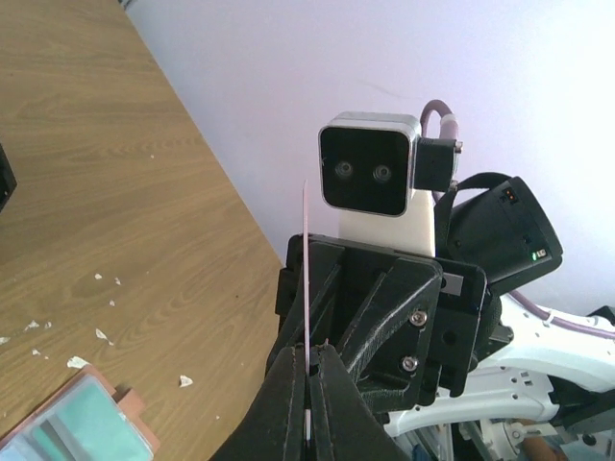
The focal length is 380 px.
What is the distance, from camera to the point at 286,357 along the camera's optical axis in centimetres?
8.2

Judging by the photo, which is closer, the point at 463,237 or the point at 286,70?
the point at 463,237

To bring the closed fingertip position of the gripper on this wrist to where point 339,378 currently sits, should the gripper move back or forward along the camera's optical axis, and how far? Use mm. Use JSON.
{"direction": "back", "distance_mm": 24}

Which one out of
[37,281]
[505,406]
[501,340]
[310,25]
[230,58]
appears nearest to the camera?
[501,340]

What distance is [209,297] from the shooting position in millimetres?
518

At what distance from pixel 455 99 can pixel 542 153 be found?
0.163m

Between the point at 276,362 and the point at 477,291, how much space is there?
0.129 meters

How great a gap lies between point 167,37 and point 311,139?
341 mm

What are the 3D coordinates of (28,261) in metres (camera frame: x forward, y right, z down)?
(0.341, -0.254, 0.025)

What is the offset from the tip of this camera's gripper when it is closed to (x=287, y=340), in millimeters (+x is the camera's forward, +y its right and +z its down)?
(30, -7, 1)

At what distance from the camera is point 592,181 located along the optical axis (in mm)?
591

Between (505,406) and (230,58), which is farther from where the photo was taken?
(230,58)

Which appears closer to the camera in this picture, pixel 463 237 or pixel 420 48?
pixel 463 237

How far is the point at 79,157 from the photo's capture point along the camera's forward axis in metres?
0.441

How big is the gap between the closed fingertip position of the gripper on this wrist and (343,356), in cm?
2.6

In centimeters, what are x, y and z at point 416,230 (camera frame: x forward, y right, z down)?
(19.0, 5.6, -0.2)

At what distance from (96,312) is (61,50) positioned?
1.190ft

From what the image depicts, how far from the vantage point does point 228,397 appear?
46.5 cm

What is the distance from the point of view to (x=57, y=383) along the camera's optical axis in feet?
1.039

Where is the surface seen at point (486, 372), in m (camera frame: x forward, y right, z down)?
(0.436, 0.210, 0.160)

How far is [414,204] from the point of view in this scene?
0.184m

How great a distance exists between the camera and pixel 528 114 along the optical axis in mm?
586

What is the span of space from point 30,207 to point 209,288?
9.22 inches

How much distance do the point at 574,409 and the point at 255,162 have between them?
0.604m

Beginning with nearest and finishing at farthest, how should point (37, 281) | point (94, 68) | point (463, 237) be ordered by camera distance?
point (463, 237) < point (37, 281) < point (94, 68)

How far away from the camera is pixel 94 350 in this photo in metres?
0.355

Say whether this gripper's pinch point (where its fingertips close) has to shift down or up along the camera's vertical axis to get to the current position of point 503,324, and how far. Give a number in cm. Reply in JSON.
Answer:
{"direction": "down", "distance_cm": 4.0}
